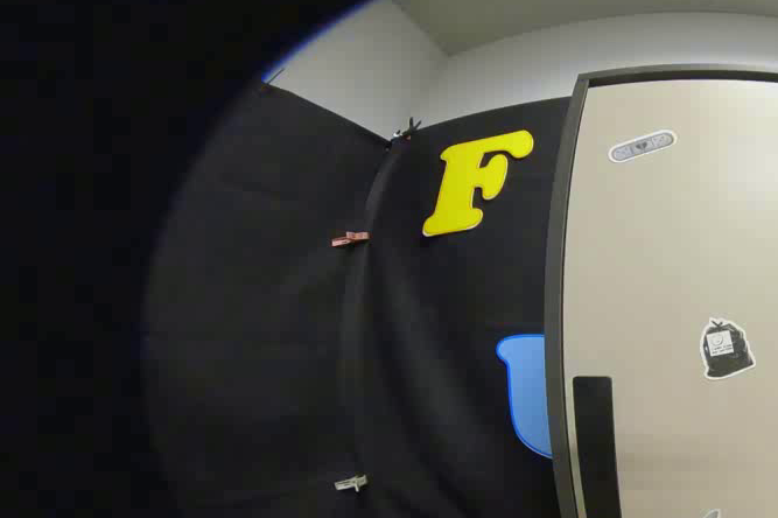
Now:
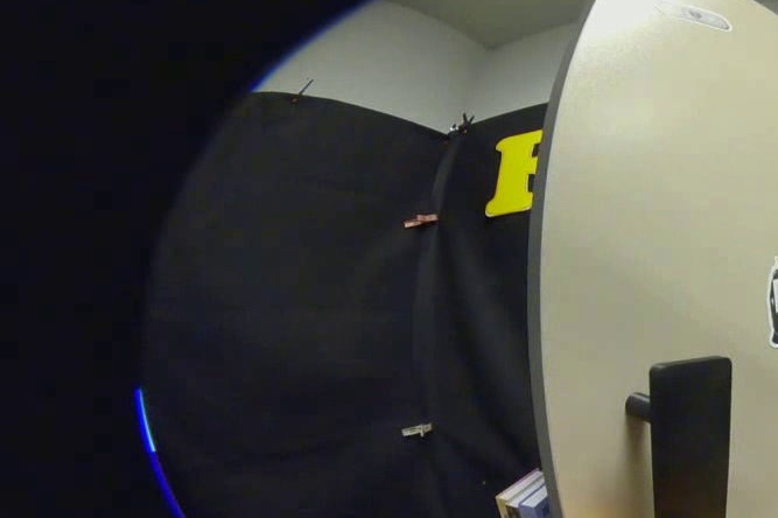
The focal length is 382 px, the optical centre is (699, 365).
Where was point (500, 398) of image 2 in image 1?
[441, 448]
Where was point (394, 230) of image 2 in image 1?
[321, 248]
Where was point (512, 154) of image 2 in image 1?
[458, 165]
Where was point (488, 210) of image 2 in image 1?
[426, 228]
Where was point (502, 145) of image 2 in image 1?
[447, 153]
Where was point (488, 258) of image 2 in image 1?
[423, 285]
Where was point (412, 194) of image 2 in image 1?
[345, 206]
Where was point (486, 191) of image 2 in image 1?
[426, 207]
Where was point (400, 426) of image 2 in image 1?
[333, 479]
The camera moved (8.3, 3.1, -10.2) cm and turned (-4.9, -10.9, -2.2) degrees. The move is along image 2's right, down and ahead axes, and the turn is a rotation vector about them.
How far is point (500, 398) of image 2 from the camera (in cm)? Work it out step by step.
In image 1: (441, 448)
Lens distortion: too large to triangulate
Depth by eye ≈ 94.7 cm
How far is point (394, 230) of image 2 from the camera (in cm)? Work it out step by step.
In image 1: (321, 248)
Lens distortion: too large to triangulate
Depth by eye ≈ 75.5 cm
